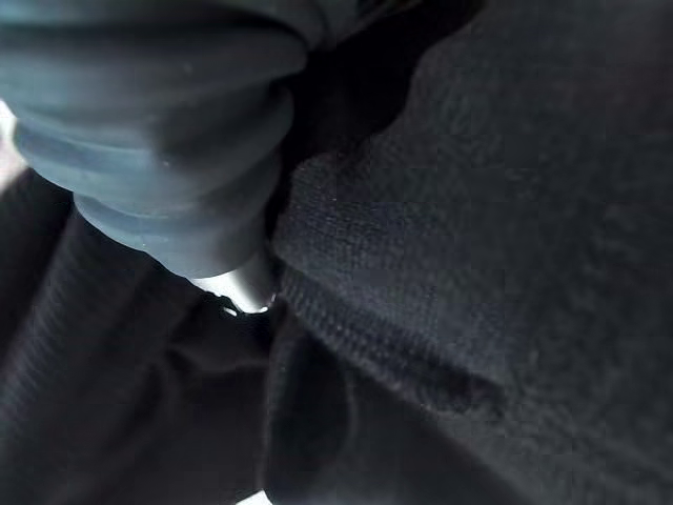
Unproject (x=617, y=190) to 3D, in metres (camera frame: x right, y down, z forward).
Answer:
(0.031, -0.008, 0.035)

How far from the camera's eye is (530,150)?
0.043 metres

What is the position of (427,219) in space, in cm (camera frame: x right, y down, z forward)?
(1.6, -0.8, 5.2)

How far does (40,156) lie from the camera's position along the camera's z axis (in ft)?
0.155

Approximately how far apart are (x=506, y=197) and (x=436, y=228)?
1.0 centimetres

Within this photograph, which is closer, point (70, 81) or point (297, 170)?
point (70, 81)

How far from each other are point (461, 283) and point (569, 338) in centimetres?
1.4

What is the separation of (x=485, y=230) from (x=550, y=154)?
0.012m

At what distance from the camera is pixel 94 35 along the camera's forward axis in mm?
35

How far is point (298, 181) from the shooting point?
0.205 feet

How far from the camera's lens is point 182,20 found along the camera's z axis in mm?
37

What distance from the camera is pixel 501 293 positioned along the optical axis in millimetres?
42

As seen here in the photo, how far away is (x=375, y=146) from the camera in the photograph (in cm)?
5.8

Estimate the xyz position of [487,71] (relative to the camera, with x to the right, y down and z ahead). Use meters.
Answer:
(0.024, -0.029, 0.049)

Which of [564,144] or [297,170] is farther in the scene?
[297,170]

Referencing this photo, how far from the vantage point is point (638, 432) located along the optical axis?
30 mm

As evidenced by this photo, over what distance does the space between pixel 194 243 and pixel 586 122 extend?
57mm

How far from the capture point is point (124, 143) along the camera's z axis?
0.043 metres

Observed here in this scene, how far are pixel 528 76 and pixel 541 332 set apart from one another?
0.035m
